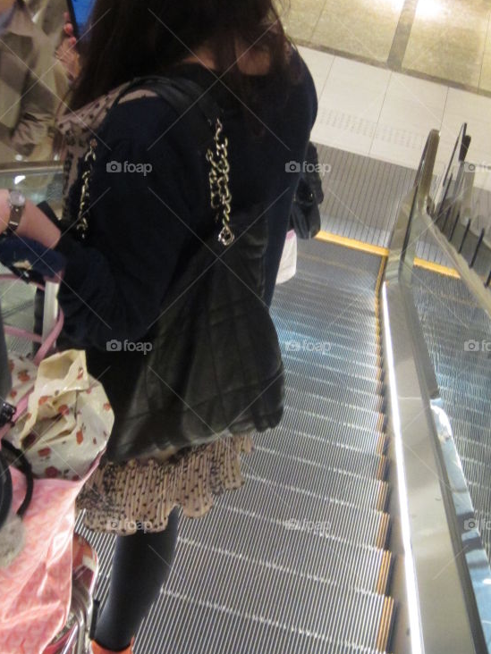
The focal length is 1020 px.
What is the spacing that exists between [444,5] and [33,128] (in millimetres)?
8593

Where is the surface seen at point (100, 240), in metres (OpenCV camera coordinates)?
(-0.22, -0.13, 1.59)

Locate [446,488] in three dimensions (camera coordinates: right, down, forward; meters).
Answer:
(0.58, 0.46, 2.90)

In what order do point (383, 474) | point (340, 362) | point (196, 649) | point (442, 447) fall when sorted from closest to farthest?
point (196, 649), point (442, 447), point (383, 474), point (340, 362)

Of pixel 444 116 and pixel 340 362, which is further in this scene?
pixel 444 116

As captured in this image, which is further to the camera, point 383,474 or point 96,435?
point 383,474

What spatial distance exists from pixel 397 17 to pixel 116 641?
10247 millimetres

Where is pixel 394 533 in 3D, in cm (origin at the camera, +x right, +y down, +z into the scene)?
(47, 66, 323)

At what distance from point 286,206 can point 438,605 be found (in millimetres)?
1132

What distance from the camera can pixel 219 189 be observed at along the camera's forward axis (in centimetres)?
163

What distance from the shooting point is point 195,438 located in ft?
5.93

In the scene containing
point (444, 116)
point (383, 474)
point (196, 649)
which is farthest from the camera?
point (444, 116)

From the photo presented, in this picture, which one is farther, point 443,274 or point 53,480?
point 443,274

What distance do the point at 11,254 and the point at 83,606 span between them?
60 cm

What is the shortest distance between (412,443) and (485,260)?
9.28 ft

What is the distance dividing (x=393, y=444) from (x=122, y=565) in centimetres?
215

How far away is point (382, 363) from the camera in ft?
18.8

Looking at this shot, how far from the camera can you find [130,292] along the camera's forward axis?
1580 millimetres

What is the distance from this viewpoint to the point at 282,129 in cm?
171

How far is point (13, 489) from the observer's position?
4.50 ft

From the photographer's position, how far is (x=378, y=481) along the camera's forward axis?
3748mm

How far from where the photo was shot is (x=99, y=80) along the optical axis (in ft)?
5.50

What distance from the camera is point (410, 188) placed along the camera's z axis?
8870mm
